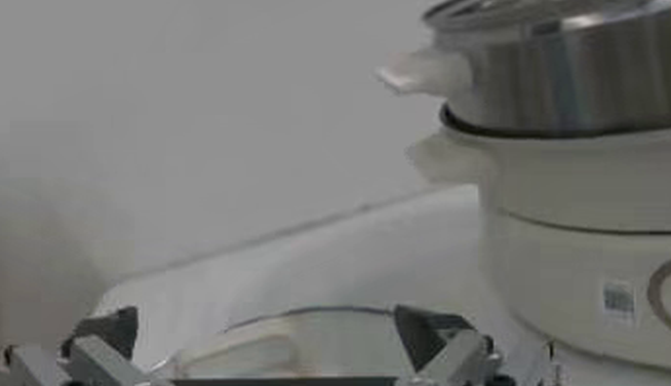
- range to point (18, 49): 70.8cm
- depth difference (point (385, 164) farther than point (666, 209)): 43.0cm
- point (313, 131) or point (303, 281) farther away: point (313, 131)
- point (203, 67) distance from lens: 72.9cm
